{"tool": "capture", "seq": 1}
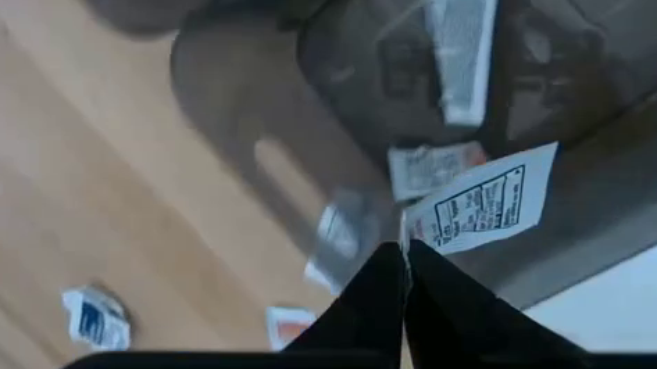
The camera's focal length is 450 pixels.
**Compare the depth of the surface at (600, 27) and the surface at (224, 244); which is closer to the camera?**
the surface at (600, 27)

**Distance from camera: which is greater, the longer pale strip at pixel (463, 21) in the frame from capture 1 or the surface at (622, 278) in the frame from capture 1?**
the surface at (622, 278) in the frame from capture 1

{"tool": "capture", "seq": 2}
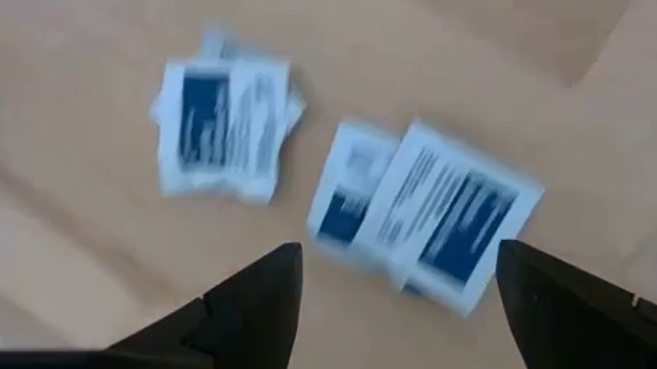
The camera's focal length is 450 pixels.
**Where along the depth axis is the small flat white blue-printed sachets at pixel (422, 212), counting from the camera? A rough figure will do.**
15 cm

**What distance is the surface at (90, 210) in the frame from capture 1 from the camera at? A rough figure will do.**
29 cm

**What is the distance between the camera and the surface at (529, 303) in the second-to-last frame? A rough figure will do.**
23 cm

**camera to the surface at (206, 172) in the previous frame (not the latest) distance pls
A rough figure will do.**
26 cm

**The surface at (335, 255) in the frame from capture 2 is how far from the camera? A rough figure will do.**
16 cm

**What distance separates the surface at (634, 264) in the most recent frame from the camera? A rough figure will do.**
14 cm

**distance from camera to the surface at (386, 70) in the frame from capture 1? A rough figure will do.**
20 cm

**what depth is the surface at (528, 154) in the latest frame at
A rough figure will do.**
15 cm

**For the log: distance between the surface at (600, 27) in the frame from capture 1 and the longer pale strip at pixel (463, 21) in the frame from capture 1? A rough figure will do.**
6 cm

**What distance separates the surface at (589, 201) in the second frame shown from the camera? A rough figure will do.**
14 cm

